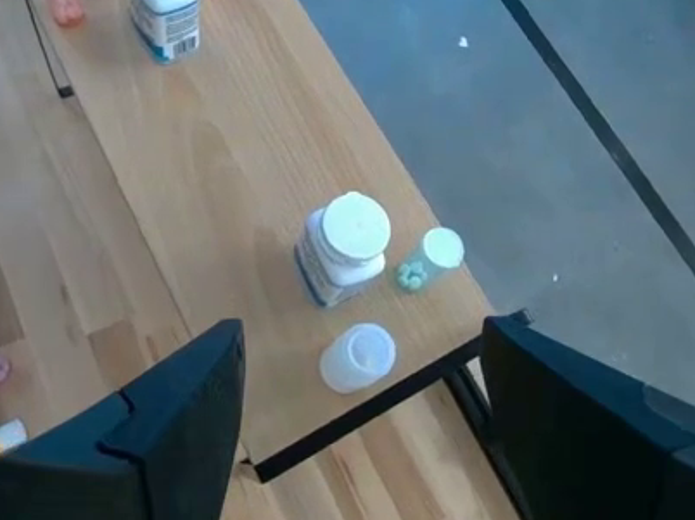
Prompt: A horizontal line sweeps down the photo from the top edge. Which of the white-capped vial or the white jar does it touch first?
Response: The white jar

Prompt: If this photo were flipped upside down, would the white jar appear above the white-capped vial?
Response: No

